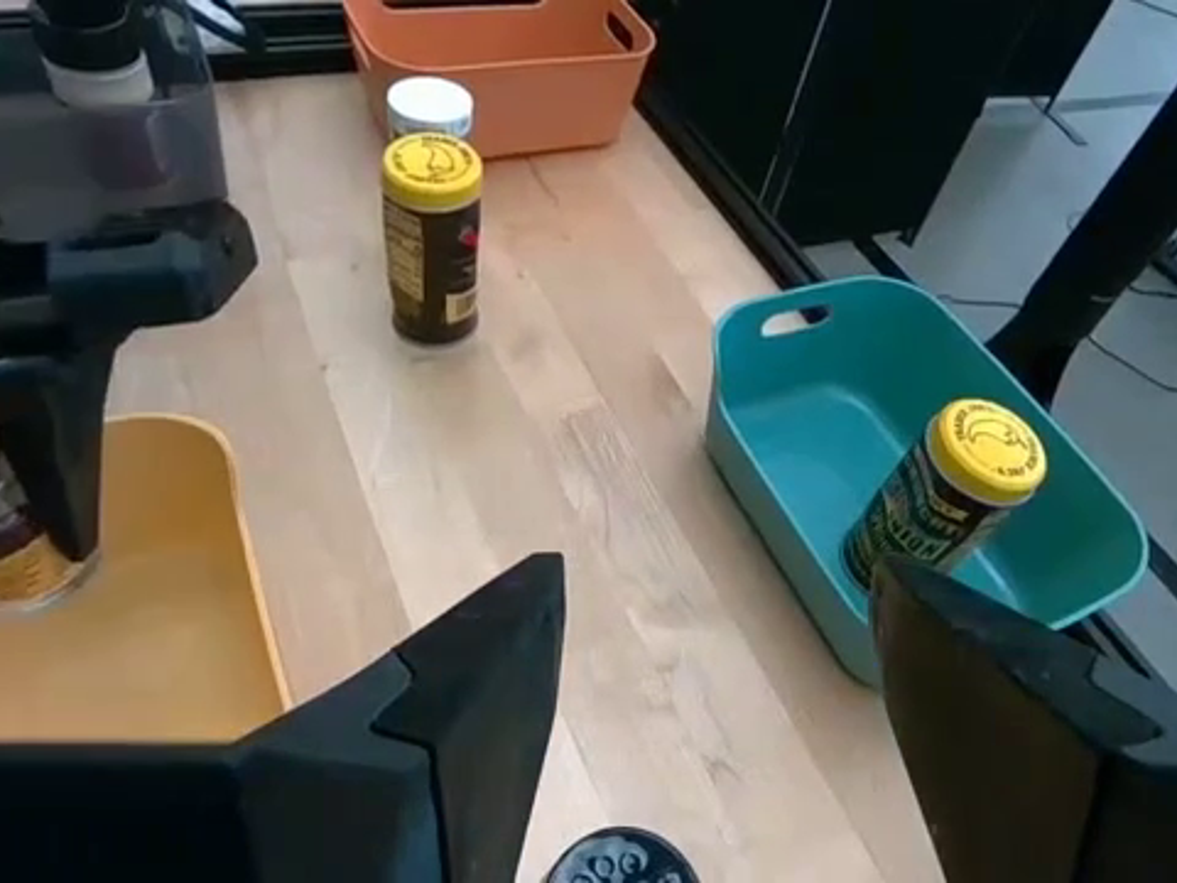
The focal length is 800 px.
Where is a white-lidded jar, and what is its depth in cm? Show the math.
Position in the image: (427, 101)
Opposite edges: (388, 107), (472, 107)
Span in pixels = 472 - 388 = 84 px
Physical span ≈ 4.3 cm
Distance = focal length × physical span / span in pixels = 800 × 4.3 / 84 = 41.0 cm
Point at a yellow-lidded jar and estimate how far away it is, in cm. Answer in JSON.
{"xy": [432, 168], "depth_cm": 38.4}
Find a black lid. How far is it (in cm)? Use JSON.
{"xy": [94, 45], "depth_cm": 39.6}
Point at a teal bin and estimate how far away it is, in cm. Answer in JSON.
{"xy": [830, 388], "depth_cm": 47.7}
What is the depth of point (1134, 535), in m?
0.353
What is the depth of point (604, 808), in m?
0.320
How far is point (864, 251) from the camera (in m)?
2.032
